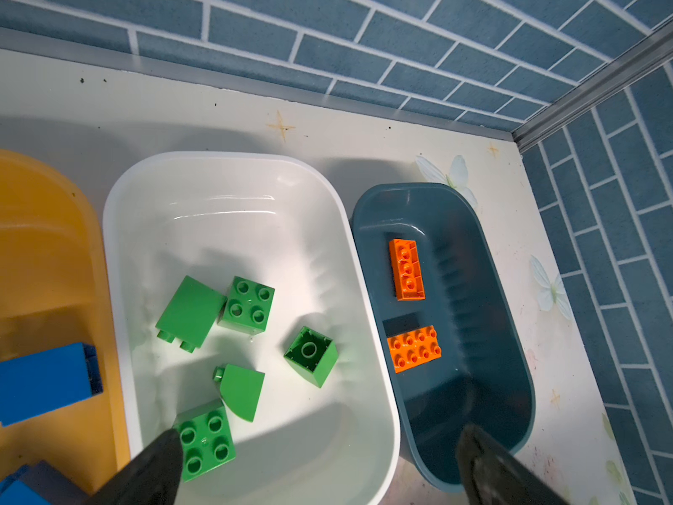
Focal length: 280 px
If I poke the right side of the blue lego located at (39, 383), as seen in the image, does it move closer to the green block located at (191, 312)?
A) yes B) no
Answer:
B
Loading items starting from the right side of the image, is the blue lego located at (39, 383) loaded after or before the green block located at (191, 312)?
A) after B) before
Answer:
A
